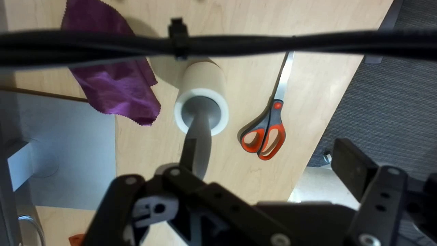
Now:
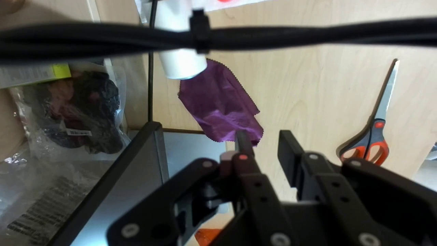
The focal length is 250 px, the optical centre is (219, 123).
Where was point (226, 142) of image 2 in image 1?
[115, 115]
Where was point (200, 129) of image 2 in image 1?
[83, 94]
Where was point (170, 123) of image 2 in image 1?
[40, 84]
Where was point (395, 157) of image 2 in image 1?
[291, 143]
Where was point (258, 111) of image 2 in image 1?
[155, 82]
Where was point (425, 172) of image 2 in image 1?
[317, 177]
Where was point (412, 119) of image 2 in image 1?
[306, 103]
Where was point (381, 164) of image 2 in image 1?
[279, 150]
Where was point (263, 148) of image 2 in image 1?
[160, 125]
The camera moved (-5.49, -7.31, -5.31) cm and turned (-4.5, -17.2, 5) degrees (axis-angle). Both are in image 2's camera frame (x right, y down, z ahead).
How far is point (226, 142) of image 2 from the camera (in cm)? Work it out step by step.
In image 1: (115, 115)
Lens distortion: small
Without the rotation = (115, 115) rotated by (4.5, 17.2, -5) degrees = (194, 102)
Parallax in y = 102 − 142 = -40 px
Pixels from centre = 102 − 123 = -21 px
Depth = (focal length × move down − pixels from centre × move ahead) / parallax = (250 × (-7.31) − (-21) × (-5.31)) / (-40) = (-1827.5 − 111.51) / (-40) = -1939.01 / (-40) = 48.5 cm
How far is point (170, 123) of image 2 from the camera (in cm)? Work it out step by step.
In image 1: (40, 84)
Lens distortion: small
Without the rotation = (40, 84) rotated by (4.5, 17.2, -5) degrees = (131, 81)
Parallax in y = 81 − 123 = -42 px
Pixels from centre = 81 − 123 = -42 px
Depth = (focal length × move down − pixels from centre × move ahead) / parallax = (250 × (-7.31) − (-42) × (-5.31)) / (-42) = (-1827.5 − 223.02) / (-42) = -2050.52 / (-42) = 48.8 cm
